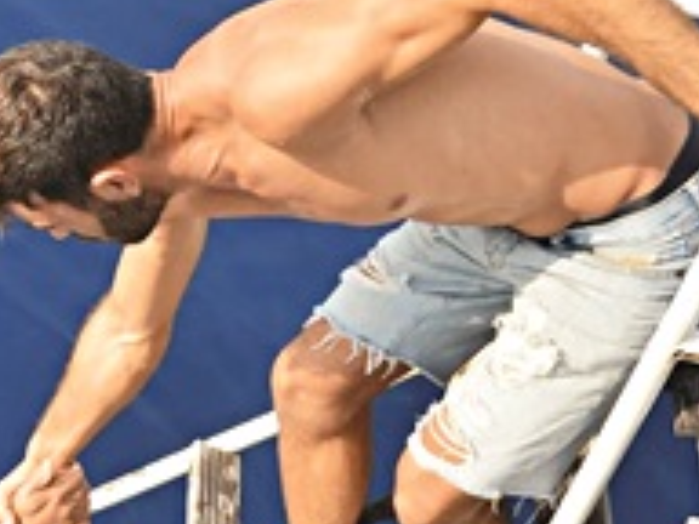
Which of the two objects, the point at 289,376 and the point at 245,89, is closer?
the point at 245,89

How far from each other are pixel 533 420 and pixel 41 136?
4.05 ft

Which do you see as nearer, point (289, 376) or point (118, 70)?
point (118, 70)

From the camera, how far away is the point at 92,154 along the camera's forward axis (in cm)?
349

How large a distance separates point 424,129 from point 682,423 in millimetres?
1118

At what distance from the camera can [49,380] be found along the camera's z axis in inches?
252

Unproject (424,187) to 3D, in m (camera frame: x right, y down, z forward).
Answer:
(0.13, -0.13, 3.76)

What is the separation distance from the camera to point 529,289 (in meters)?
4.11

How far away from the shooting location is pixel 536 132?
381 centimetres

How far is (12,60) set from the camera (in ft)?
11.5

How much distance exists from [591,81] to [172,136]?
836 mm

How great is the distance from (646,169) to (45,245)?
3.25 meters

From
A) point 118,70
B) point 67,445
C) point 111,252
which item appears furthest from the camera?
point 111,252

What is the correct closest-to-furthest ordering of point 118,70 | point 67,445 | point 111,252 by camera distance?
1. point 118,70
2. point 67,445
3. point 111,252

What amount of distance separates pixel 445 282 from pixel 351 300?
23 cm

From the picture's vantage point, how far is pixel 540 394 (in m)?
4.08

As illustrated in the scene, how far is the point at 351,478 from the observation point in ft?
15.1

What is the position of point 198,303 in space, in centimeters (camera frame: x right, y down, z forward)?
(-50, 14, 678)

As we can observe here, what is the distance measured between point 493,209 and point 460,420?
21.6 inches

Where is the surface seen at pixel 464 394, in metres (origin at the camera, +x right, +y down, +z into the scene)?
(0.23, 0.27, 4.21)

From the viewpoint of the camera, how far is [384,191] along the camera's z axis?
12.3ft

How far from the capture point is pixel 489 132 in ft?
12.4
